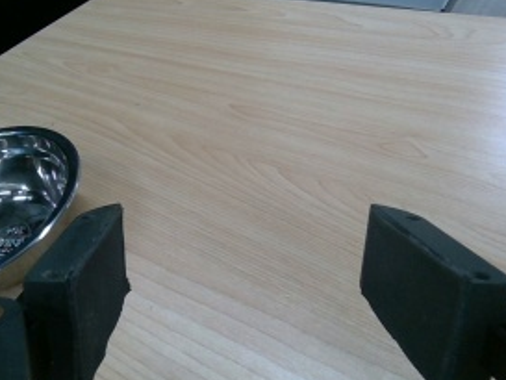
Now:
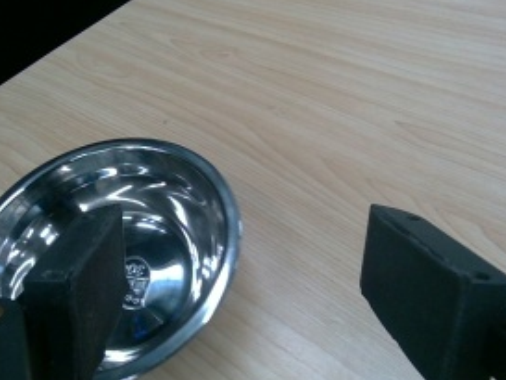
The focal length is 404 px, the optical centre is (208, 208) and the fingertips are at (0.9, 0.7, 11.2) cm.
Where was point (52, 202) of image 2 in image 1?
out of view
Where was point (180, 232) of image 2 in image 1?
[50, 200]
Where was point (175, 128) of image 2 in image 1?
[60, 128]
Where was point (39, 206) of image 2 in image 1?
out of view
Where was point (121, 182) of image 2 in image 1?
[4, 165]
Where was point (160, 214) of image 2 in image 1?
[31, 187]
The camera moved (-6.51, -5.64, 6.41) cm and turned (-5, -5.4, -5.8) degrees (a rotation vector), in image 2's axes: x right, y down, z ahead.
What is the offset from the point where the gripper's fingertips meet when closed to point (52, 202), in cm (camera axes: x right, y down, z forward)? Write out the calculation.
Match in image 1: out of view, so can't triangulate
Depth by eye: about 22.6 cm
Right of the camera = (x - centre x) * depth / focal length = (52 - 208) * 22.6 / 404 = -8.7 cm
Down from the camera = (y - centre y) * depth / focal length = (202 - 208) * 22.6 / 404 = -0.3 cm
Offset = (right, down, depth) - fingertips = (-8.7, -0.3, 22.6) - (0.9, 0.7, 11.2) = (-9.6, -1.0, 11.4) cm
Between the fingers? no
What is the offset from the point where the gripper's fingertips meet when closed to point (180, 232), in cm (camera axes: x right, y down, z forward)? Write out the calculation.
Match in image 1: (50, 200)
Lens distortion: small
Corrected for the turn = (50, 200) rotated by (5, 5.4, 5.8) degrees = (95, 152)
Parallax in x = 95 - 180 = -85 px
Pixels from centre = 95 - 208 = -113 px
Depth = (focal length * move right - pixels from centre * move ahead) / parallax = (404 * (-6.51) - (-113) * 6.41) / (-85) = (-2630.04 - (-724.33)) / (-85) = -1905.71 / (-85) = 22.4 cm
Right of the camera = (x - centre x) * depth / focal length = (180 - 208) * 22.4 / 404 = -1.6 cm
Down from the camera = (y - centre y) * depth / focal length = (232 - 208) * 22.4 / 404 = 1.3 cm
Offset = (right, down, depth) - fingertips = (-1.6, 1.3, 22.4) - (0.9, 0.7, 11.2) = (-2.5, 0.6, 11.2) cm
Between the fingers? no
